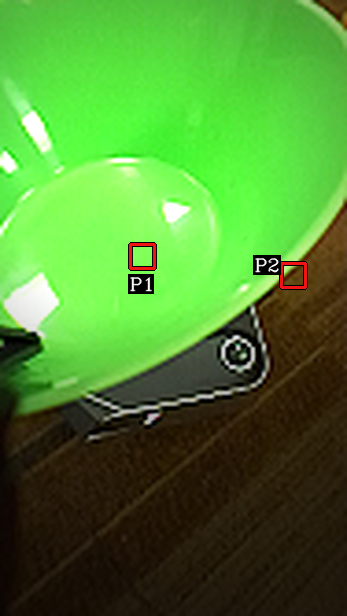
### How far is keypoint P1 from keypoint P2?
~34.7 inches

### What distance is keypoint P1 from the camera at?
~6.7 inches

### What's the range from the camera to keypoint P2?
~38.1 inches

